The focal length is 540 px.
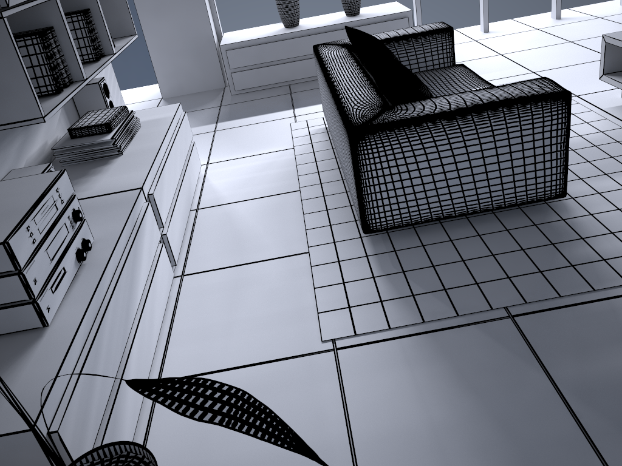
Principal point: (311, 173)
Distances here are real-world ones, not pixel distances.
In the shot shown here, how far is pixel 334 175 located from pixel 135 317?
1.49 m

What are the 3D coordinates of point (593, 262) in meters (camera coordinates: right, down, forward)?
(1.04, 0.33, 1.98)

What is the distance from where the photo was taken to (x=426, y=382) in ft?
5.31

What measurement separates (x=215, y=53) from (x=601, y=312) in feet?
13.0

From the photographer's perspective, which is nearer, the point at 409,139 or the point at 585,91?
the point at 409,139

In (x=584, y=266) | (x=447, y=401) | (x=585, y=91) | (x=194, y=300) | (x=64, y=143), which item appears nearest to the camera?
(x=447, y=401)

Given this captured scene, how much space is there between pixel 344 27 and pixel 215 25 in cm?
128

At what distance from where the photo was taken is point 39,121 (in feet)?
6.59

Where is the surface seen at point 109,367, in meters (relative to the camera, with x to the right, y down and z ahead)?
(-0.56, 0.54, 1.49)

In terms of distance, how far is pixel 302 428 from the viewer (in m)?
1.54

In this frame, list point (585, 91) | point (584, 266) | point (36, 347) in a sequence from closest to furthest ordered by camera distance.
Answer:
point (36, 347)
point (584, 266)
point (585, 91)

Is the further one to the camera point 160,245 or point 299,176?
point 299,176

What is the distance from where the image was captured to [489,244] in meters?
2.18

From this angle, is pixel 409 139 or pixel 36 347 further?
pixel 409 139

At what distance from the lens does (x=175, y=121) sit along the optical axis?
9.63 feet

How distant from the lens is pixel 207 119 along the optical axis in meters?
4.25

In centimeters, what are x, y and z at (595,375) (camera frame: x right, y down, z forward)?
(82, 58, 154)

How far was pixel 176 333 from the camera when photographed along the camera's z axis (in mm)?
2005

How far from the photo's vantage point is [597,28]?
4.78 meters

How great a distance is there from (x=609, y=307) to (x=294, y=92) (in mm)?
3184

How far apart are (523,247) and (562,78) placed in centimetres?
213

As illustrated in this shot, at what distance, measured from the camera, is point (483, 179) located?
86.6 inches

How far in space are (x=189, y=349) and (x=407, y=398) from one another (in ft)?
2.60
